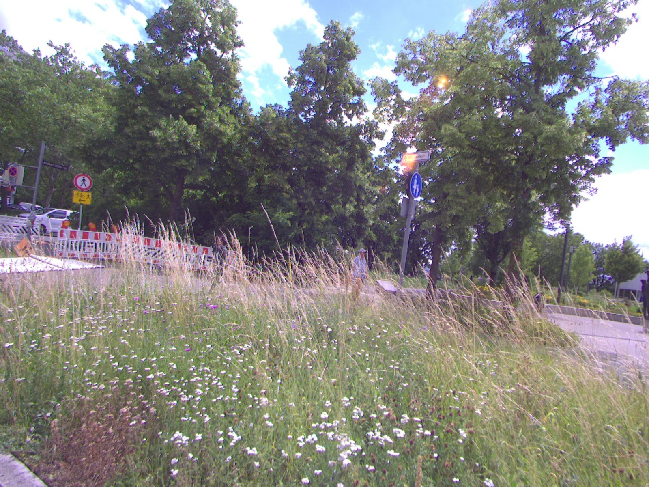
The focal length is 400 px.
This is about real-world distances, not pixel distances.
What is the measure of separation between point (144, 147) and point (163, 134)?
1.76 metres

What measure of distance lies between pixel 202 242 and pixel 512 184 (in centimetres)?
1446

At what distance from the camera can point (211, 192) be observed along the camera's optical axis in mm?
19950

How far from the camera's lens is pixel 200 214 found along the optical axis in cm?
2100

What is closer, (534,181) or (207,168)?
(534,181)

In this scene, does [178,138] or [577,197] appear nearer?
[577,197]

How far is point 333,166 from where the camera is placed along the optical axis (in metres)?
18.5

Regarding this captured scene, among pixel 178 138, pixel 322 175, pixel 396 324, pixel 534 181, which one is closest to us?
pixel 396 324

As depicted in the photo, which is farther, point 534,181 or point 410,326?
point 534,181

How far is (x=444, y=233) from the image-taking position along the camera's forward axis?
1572cm

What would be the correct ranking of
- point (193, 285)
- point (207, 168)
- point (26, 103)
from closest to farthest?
1. point (193, 285)
2. point (207, 168)
3. point (26, 103)

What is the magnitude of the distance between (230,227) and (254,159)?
9.66 ft

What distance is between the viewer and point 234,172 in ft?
58.1

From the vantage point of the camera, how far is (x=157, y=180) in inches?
743

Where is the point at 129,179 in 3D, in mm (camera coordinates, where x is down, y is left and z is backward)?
(-3156, 9984, -21431)

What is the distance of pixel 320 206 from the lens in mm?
18159

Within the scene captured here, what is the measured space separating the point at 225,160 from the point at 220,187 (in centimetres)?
265

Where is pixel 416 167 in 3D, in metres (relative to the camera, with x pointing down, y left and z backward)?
(-1.23, -1.55, -6.66)

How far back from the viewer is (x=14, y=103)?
31346 millimetres

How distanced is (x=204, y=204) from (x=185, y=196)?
10.3 feet

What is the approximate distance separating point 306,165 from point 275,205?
394 cm

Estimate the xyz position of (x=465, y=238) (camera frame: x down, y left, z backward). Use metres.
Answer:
(-0.22, -6.22, -17.22)

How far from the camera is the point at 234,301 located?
5374mm
